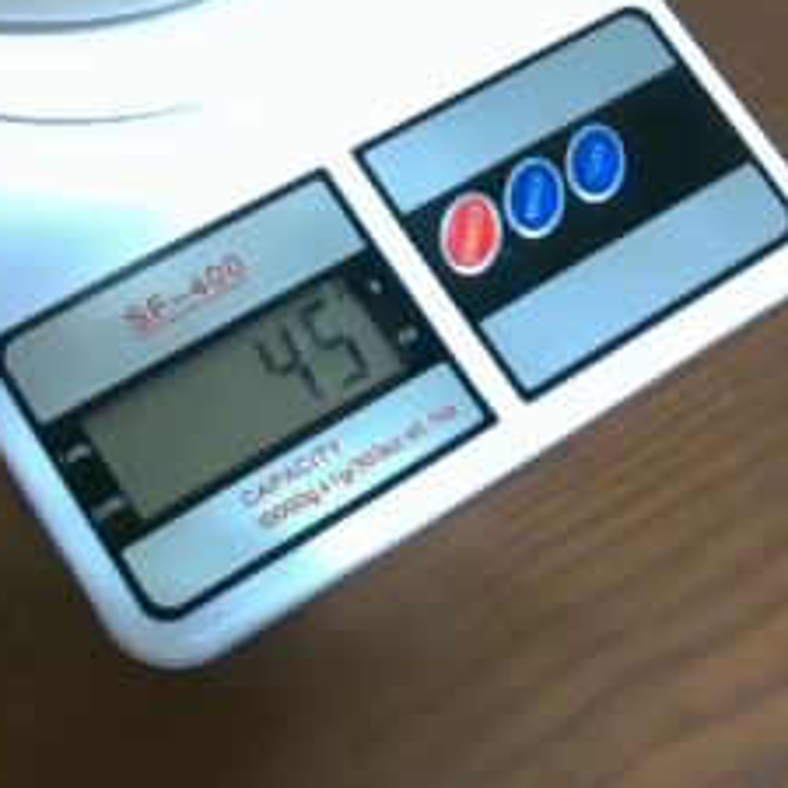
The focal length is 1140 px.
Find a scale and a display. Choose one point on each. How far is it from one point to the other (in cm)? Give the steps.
Scale: at (313, 225), depth: about 19.7 cm
Display: at (306, 358), depth: about 19.1 cm
Offset in the image plane: about 2.4 cm
Depth offset = 19.7 - 19.1 = 0.6 cm
Straight-line distance = sqrt(offset in the image plane^2 + depth offset^2) = sqrt(2.4^2 + 0.6^2) = 2.5 cm
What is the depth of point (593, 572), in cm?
20.0
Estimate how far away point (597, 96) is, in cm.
21.0
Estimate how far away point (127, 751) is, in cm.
18.6
